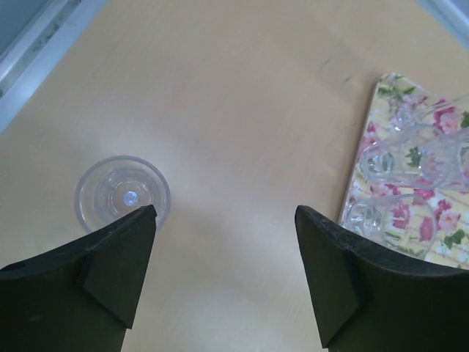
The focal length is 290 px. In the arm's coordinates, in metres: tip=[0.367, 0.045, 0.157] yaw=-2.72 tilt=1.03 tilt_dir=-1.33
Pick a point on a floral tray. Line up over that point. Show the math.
Floral tray: pixel (396, 92)
Where the gripper would land: (189, 212)
Error right in the picture ≈ 0.252 m
Error up in the picture ≈ 0.148 m
Picture right, in the arm's axes = (cos(yaw), sin(yaw)) = (cos(-2.72), sin(-2.72)) = (-0.912, -0.409)
Picture up, in the arm's axes = (-sin(yaw), cos(yaw)) = (0.409, -0.912)
Move = error right · picture right + error up · picture up = 0.252 · (-0.912, -0.409) + 0.148 · (0.409, -0.912) = (-0.169, -0.238) m
New position = tip + move = (0.367, 0.045) + (-0.169, -0.238) = (0.198, -0.193) m
Length of the move = √((-0.169)² + (-0.238)²) = 0.292 m
Lined up before the move (within 0.02 m)? 0.292 ≥ 0.02, so no
